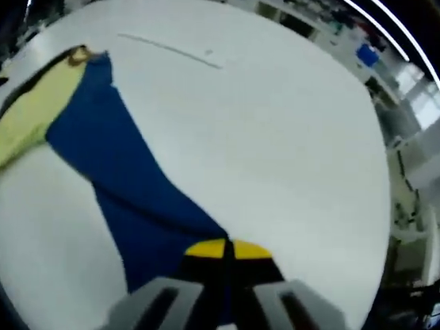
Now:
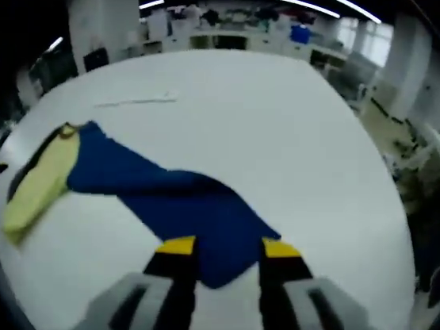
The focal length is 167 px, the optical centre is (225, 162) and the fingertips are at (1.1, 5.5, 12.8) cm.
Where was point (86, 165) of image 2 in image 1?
[75, 116]
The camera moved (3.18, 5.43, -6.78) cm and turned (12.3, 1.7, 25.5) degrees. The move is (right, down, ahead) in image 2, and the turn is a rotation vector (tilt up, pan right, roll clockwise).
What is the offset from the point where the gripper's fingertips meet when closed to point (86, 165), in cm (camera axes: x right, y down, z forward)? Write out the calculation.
Match in image 1: (75, 116)
Lens distortion: too large to triangulate
Depth by eye ≈ 20.9 cm
Right of the camera ≈ -23.3 cm
Down from the camera ≈ 0.5 cm
Offset = (right, down, depth) - fingertips = (-23.3, 0.5, 20.9) - (1.1, 5.5, 12.8) = (-24.4, -5.0, 8.1) cm
Between the fingers? no
